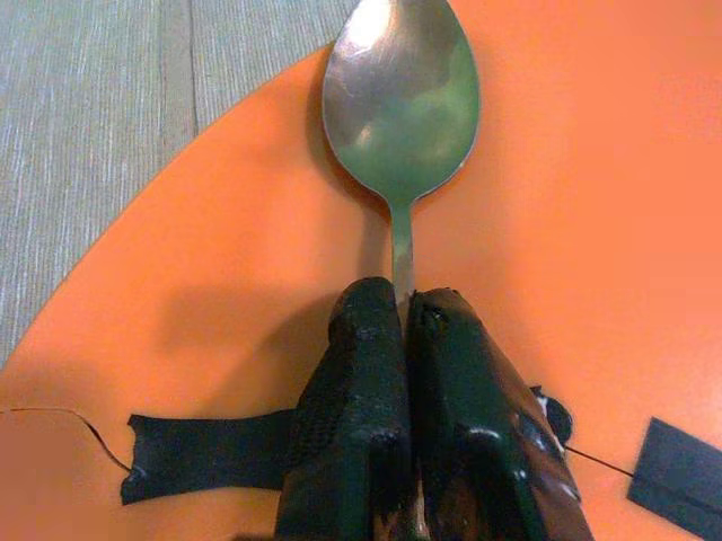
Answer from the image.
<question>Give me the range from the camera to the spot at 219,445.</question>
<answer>3.6 inches</answer>
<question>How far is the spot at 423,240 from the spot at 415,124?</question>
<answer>1.1 inches</answer>
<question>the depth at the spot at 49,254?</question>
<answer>4.6 inches</answer>
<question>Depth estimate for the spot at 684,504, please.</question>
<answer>3.5 inches</answer>
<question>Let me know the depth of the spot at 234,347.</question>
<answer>4.0 inches</answer>
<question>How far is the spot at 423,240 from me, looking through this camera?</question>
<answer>4.4 inches</answer>
